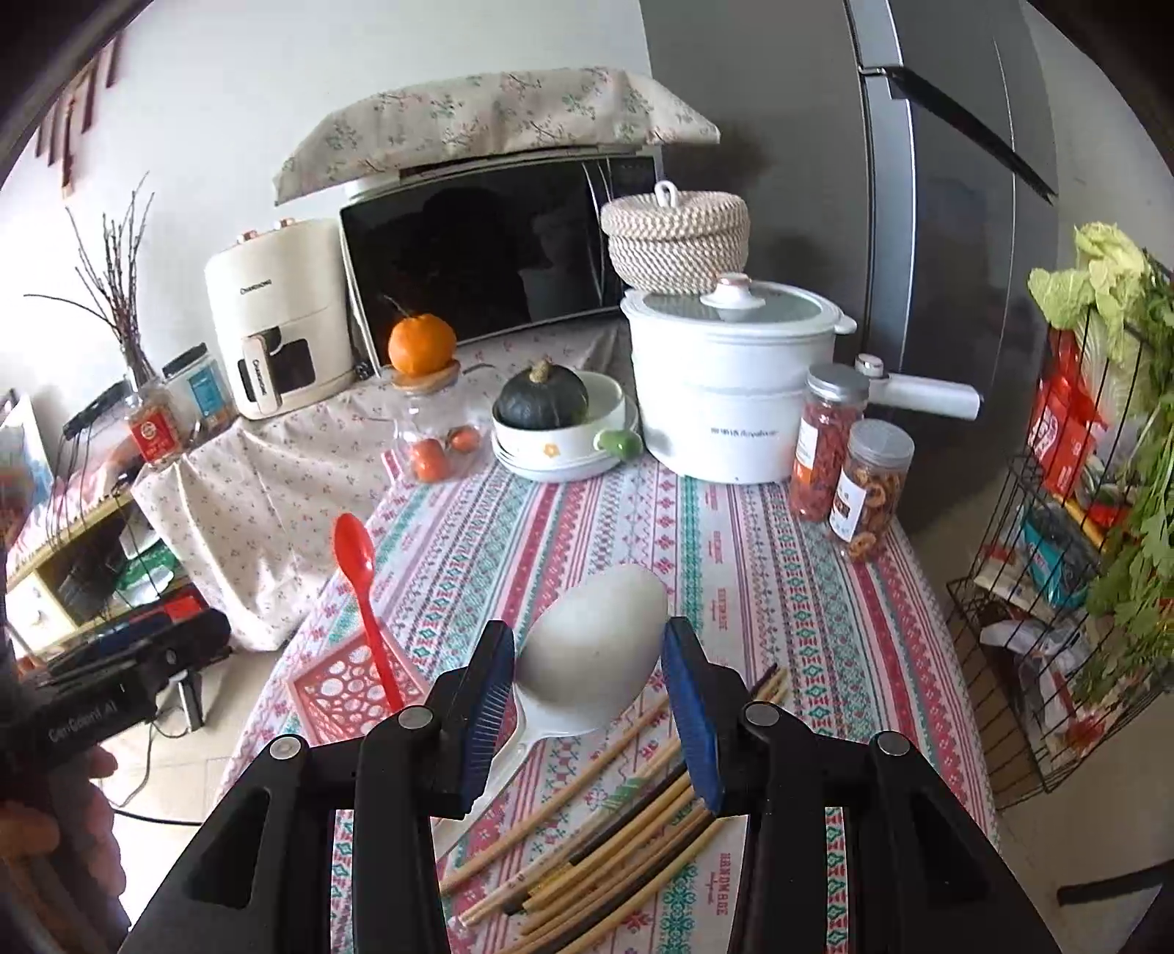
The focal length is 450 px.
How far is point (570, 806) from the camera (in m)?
0.239
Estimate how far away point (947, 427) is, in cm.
60.0
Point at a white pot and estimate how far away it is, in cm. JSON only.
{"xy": [719, 376], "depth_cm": 37.3}
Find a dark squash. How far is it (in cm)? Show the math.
Position in the image: (548, 395)
Endpoints: (500, 395), (587, 395)
Apparent size = 587 - 500 = 87 px
Actual size ~ 9.5 cm
Depth = focal length * actual size / apparent size = 450 * 9.5 / 87 = 49.1 cm
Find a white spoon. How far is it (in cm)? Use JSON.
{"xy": [588, 654], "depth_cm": 11.2}
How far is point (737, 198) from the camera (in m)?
0.383
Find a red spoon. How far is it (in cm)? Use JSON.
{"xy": [352, 541], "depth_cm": 23.4}
